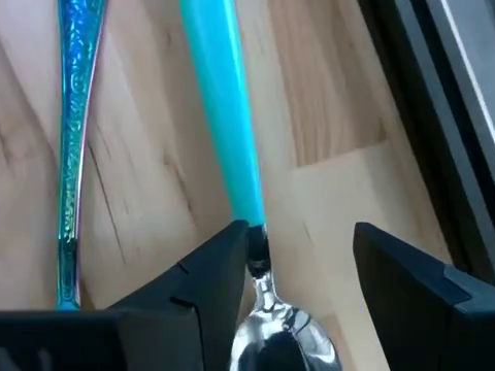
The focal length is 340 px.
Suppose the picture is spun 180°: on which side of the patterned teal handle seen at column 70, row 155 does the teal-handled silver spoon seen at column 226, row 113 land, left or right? left
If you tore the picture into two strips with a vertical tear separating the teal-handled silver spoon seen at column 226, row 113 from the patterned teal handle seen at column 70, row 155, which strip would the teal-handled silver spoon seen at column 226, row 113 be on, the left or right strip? right
